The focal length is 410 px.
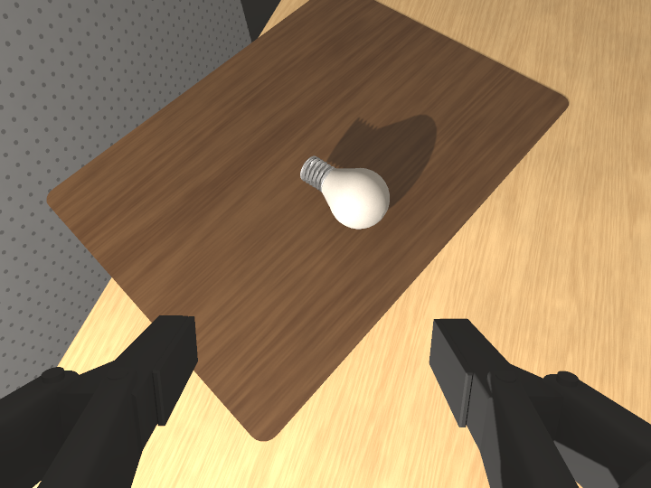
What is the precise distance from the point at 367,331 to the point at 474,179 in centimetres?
18.1

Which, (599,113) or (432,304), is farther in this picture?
(599,113)

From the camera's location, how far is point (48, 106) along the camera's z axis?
0.618 metres

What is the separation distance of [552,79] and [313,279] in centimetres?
34.1

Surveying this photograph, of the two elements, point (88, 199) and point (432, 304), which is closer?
point (432, 304)

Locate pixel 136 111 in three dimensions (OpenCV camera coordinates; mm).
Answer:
(-369, -259, 794)

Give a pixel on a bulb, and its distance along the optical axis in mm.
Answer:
(349,192), 333 mm

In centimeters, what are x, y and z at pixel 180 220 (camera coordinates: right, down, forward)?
(-14.0, -2.2, 39.2)

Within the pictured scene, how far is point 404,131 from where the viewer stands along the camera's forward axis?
0.421m

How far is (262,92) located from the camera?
45.9cm

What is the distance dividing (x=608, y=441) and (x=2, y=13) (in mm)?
731

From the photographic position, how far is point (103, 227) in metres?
0.395

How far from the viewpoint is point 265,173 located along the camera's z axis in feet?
1.345

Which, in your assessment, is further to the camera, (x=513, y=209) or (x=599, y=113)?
(x=599, y=113)

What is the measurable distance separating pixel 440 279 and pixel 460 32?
0.318 metres

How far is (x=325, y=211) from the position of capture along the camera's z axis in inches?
15.18

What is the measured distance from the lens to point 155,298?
35.9 centimetres

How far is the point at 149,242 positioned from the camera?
384 millimetres
